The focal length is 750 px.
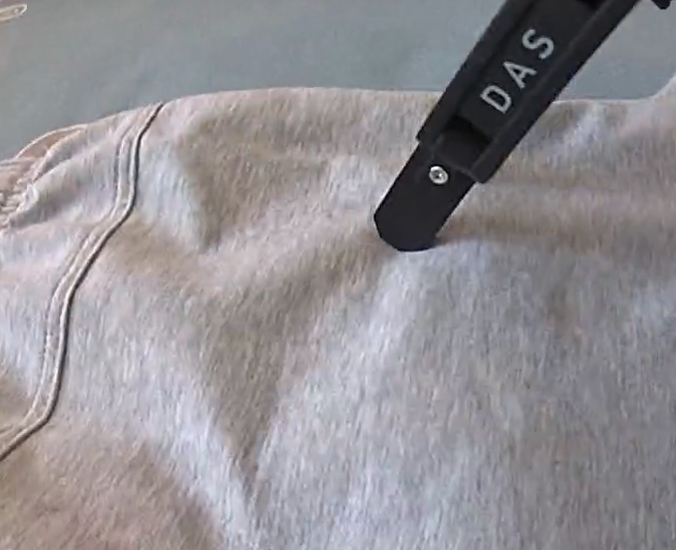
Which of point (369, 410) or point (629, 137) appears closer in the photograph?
point (369, 410)

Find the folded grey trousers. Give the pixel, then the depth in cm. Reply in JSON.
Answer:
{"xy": [390, 366], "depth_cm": 19.6}

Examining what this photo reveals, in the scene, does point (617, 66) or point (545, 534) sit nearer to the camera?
point (545, 534)

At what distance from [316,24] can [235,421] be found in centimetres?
31.9

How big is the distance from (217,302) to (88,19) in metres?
0.385

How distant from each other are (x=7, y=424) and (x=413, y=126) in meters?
0.184

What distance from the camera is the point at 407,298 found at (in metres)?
0.213

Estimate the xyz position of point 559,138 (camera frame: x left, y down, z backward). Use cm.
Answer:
(-8.2, -5.3, -27.0)

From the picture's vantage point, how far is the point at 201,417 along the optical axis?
0.192m

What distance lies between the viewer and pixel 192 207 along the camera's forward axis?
26.1 centimetres

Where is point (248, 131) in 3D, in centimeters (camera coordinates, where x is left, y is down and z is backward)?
(3.6, -5.7, -29.2)

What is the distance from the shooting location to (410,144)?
0.923 feet

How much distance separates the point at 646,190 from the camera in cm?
24.9

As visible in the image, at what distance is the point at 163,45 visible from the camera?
448 millimetres

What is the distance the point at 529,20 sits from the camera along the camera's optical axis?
0.148 m

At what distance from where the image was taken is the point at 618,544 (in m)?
0.152

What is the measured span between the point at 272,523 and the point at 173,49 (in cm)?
35.0

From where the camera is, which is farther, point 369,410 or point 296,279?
point 296,279
